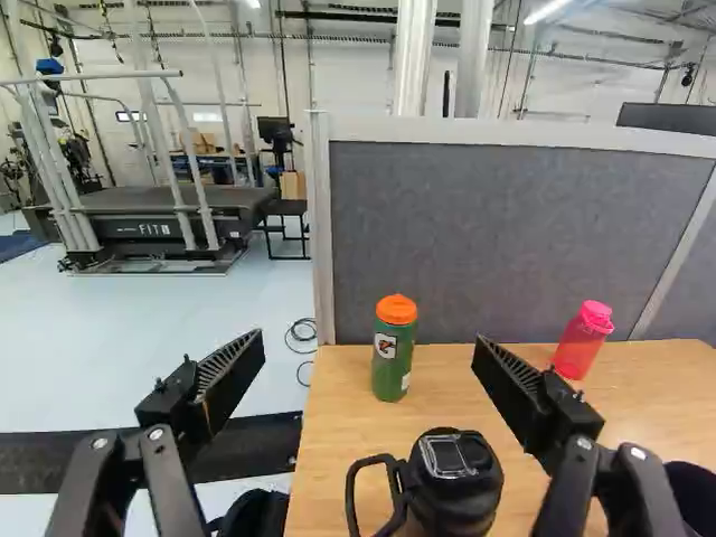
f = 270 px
### Check whether the width of the green bottle at pixel column 392, row 357 is under 10 centimeters. True or false?
True.

### Seen from the camera, which is farther off, the tabletop or the black flask?
tabletop

### Can you measure the pink bottle at pixel column 585, row 339 to the green bottle at pixel column 392, row 357, in cm? Leave out the unit.
39.9

